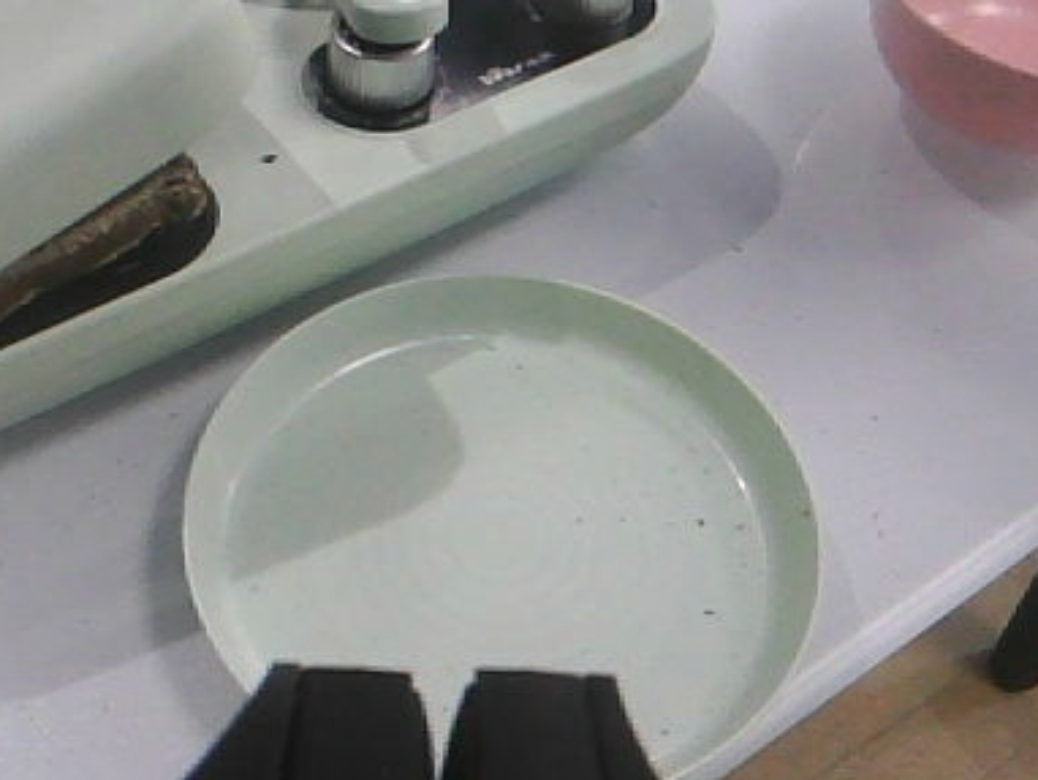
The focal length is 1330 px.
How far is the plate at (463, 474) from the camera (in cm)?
38.8
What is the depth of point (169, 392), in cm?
42.9
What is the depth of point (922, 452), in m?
0.433
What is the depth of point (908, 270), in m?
0.481
